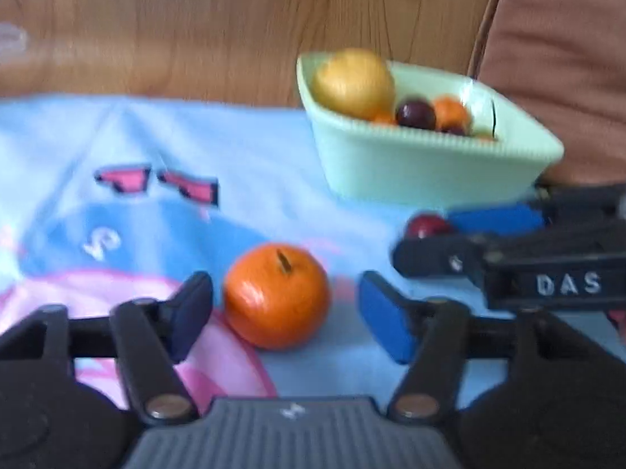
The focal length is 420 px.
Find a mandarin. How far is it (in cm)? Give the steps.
Pixel: (276, 293)
Edges: (223, 297), (331, 297)
Size in the image = 331 - 223 = 108 px
True size: about 4.0 cm
Depth = focal length * true size / size in the image = 420 * 4.0 / 108 = 15.6 cm
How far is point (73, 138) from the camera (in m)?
0.27
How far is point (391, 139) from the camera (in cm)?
20.9
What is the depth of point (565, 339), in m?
0.07
